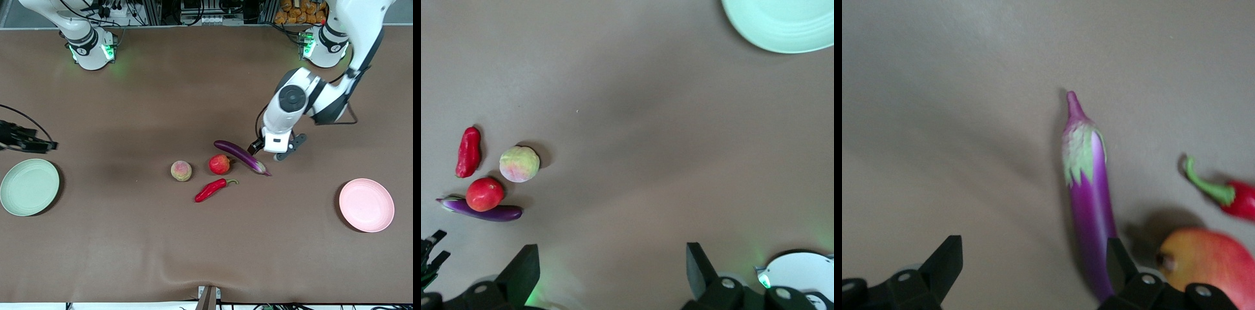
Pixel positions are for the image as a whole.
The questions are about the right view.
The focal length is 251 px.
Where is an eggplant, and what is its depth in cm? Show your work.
Pixel: (1090, 194)
Edge pixels: (1070, 198), (1109, 193)
Span in pixels = sqrt((1109 - 1070)^2 + (198 - 193)^2) = 39 px
Real span ≈ 3.3 cm
Depth = focal length * real span / span in pixels = 251 * 3.3 / 39 = 21.2 cm
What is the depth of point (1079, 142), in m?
0.198
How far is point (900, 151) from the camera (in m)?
0.238
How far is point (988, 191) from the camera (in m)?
0.246
